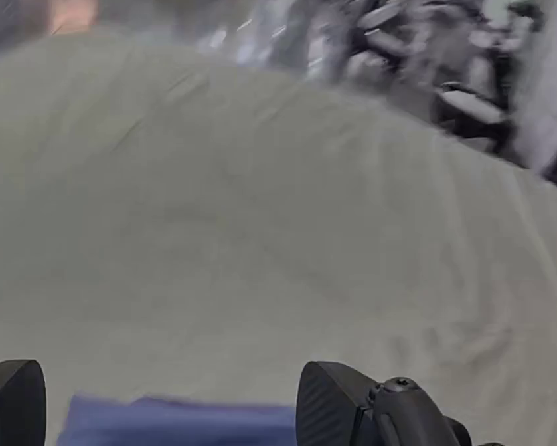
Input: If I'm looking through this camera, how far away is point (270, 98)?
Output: 32.8 inches
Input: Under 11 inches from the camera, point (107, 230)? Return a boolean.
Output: false
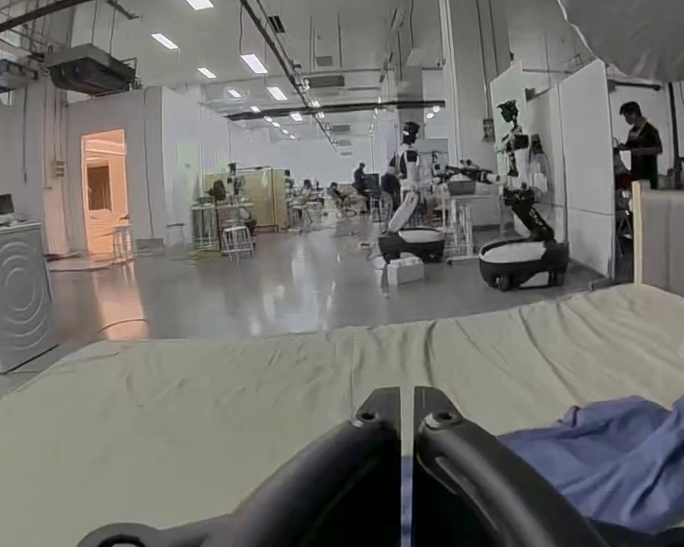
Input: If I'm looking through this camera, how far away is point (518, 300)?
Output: 108.5 inches
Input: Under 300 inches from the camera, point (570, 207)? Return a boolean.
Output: true
